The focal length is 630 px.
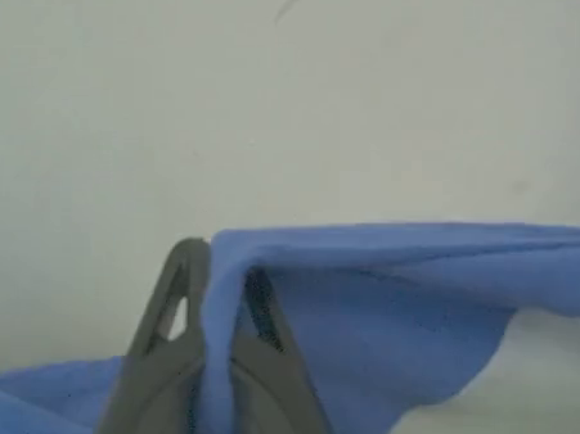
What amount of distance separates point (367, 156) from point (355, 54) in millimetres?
51

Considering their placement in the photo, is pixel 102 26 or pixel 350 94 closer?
pixel 102 26

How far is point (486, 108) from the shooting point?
28.6cm

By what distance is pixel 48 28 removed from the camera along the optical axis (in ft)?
0.736

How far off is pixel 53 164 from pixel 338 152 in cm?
12.5

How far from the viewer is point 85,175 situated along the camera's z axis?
268mm

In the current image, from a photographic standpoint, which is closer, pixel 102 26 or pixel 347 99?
pixel 102 26

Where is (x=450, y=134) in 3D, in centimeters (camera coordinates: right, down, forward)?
(7.1, -3.7, 29.1)

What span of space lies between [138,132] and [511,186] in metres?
0.181

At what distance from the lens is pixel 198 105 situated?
0.257m

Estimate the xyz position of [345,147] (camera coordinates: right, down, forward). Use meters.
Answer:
(0.024, -0.031, 0.284)

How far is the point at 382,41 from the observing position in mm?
256

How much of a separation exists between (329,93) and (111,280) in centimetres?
14.0

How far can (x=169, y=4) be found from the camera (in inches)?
8.97

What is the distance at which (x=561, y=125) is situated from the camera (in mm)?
300

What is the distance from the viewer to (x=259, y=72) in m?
0.253
